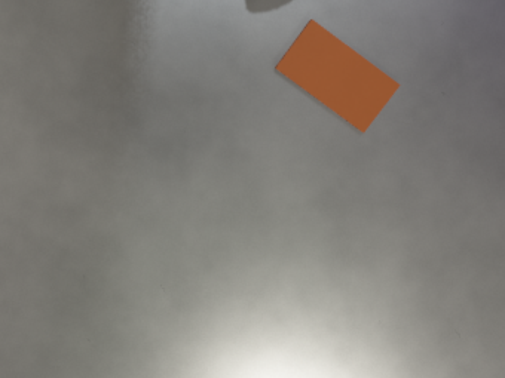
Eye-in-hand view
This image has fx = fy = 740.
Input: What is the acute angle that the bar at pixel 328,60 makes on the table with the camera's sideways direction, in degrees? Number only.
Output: 37
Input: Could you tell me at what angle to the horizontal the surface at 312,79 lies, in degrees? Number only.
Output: 0
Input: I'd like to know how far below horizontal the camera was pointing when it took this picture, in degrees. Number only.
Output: 77
